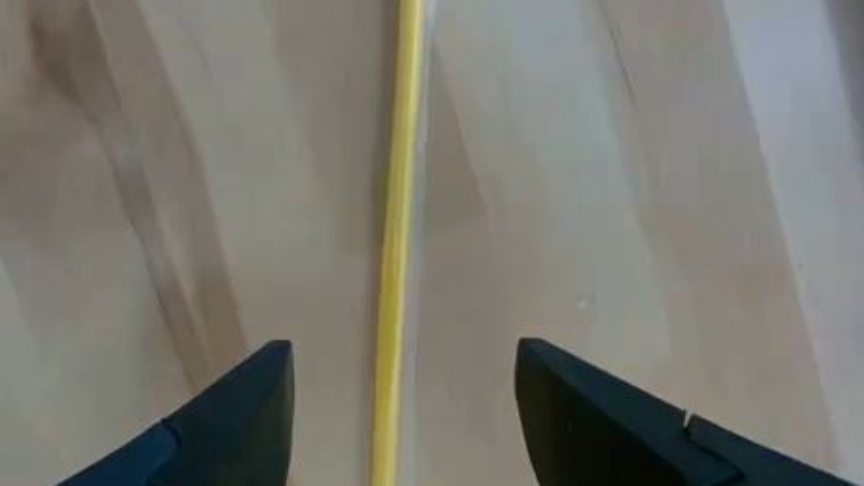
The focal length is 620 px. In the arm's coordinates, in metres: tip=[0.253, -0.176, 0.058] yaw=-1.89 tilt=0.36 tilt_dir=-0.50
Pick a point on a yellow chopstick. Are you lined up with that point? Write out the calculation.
Yellow chopstick: pixel (403, 215)
Where the gripper would land: (381, 332)
Offset right in the image ≈ 0.006 m
Offset up in the image ≈ 0.034 m
Image right, in the arm's axes = (cos(yaw), sin(yaw)) = (cos(-1.89), sin(-1.89)) = (-0.314, -0.949)
Image up, in the arm's axes = (-sin(yaw), cos(yaw)) = (0.949, -0.314)
Move = offset right × image right + offset up × image up = 0.006 × (-0.314, -0.949) + 0.034 × (0.949, -0.314) = (0.030, -0.016) m
Target = tip + move = (0.253, -0.176) + (0.030, -0.016) = (0.283, -0.192) m
Length of the move = √(0.030² + (-0.016)²) = 0.034 m
Lined up (within 0.02 m)? 0.034 ≥ 0.02, so no
